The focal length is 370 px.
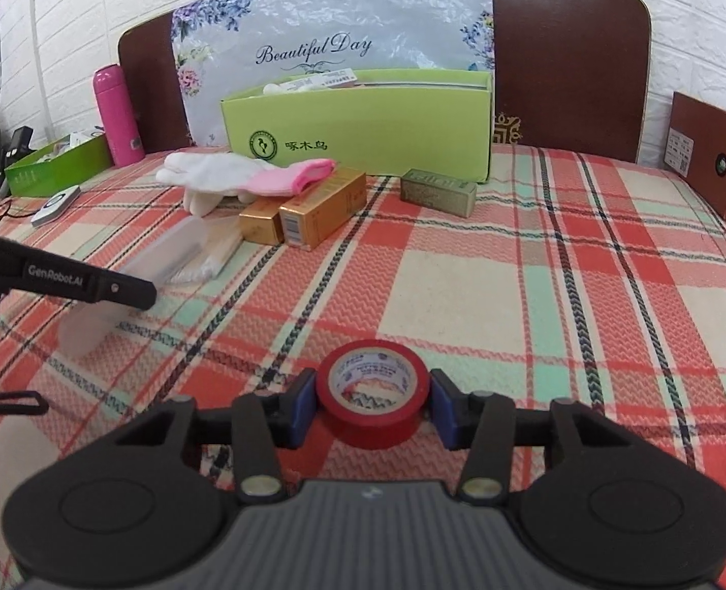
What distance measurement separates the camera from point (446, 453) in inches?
5.29

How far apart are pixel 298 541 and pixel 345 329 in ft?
0.51

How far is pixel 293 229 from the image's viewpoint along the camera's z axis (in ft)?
0.84

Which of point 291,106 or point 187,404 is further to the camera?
point 291,106

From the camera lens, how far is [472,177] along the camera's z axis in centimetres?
32.7

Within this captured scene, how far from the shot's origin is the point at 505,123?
1.403 ft

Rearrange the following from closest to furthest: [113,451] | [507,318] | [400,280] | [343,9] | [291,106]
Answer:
[113,451], [507,318], [400,280], [291,106], [343,9]

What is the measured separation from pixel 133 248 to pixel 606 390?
37.0cm

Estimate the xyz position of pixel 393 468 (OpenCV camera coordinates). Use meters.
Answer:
(0.012, 0.066, 0.133)

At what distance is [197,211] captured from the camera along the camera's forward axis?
32.2 cm

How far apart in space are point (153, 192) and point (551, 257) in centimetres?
43.1

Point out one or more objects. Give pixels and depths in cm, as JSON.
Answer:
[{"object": "remote", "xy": [55, 206], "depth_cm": 39.1}, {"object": "green tray", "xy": [58, 165], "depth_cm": 46.4}, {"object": "red tape roll", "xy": [374, 394], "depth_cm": 14.8}]

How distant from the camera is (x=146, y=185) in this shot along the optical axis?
0.42 meters

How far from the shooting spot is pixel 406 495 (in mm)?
56

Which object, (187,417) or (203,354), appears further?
(203,354)

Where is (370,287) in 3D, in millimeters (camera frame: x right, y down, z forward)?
(4, -4, 227)

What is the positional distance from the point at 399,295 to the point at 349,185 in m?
0.11

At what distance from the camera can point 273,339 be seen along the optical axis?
0.644ft
